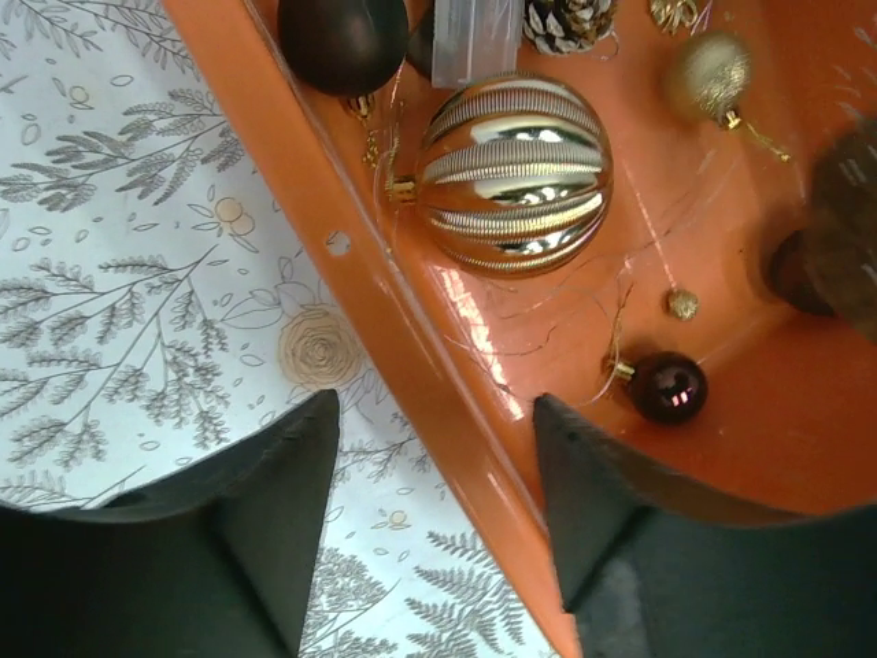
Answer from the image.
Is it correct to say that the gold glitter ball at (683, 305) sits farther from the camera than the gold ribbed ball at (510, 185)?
Yes
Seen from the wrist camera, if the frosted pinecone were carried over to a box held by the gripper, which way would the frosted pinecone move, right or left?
Left
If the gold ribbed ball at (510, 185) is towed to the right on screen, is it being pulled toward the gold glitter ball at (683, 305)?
Yes
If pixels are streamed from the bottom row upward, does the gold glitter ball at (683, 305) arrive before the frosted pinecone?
Yes
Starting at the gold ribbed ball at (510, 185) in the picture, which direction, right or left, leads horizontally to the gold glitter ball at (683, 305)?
Right
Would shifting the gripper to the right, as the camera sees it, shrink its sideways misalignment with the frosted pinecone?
Yes
